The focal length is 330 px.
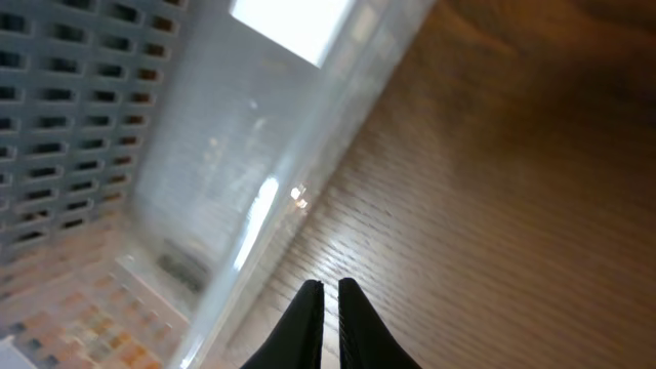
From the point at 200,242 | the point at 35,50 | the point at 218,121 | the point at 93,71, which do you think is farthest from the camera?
the point at 200,242

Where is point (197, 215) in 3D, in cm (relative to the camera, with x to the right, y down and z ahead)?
(-7.7, 2.0, 20.0)

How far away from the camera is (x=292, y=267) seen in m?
0.18

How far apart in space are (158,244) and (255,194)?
0.282ft

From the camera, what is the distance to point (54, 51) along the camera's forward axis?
0.13 meters

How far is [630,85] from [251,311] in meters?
0.21

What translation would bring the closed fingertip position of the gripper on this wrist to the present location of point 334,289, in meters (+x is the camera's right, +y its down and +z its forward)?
(0.005, 0.023, 0.086)

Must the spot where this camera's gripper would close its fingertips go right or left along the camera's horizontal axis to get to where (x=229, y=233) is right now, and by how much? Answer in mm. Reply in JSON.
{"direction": "left", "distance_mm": 56}

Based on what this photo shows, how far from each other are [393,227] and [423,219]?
15mm

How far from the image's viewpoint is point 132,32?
14.7 centimetres

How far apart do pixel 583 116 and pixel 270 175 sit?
13.9 centimetres

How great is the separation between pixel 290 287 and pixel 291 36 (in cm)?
13.2

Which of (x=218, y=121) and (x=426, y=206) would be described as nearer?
(x=426, y=206)

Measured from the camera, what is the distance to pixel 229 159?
7.19 inches

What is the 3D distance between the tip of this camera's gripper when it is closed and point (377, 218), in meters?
0.08

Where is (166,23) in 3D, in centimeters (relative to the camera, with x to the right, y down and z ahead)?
(-7.6, -7.7, 15.8)

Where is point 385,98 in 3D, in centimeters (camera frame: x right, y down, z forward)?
(2.7, -3.8, 15.0)

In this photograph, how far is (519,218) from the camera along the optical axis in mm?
141

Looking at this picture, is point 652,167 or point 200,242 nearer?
point 652,167

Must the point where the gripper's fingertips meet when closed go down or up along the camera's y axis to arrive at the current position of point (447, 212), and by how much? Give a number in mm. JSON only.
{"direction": "up", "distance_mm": 21}

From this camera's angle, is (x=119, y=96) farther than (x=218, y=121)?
No

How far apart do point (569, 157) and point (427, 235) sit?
65mm

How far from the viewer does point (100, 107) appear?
0.503 feet

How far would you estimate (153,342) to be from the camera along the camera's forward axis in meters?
0.24

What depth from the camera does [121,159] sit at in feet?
0.59

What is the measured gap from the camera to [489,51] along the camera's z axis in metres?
0.13

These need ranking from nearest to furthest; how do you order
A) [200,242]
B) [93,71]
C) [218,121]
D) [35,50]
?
[35,50]
[93,71]
[218,121]
[200,242]
